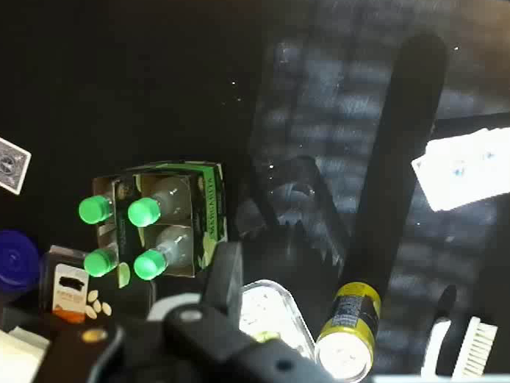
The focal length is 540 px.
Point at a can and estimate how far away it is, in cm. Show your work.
Pixel: (345, 345)
Edges: (327, 321), (375, 341)
Size in pixels = √((375 - 327)² + (341 - 321)²) = 52 px
Actual size ≈ 5.1 cm
Distance from the camera = focal length × actual size / size in pixels = 540 × 5.1 / 52 = 53.0 cm
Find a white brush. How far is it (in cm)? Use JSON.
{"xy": [479, 334], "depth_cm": 59.4}
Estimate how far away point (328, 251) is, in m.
0.656
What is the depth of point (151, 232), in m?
0.575
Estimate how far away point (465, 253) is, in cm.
61.5
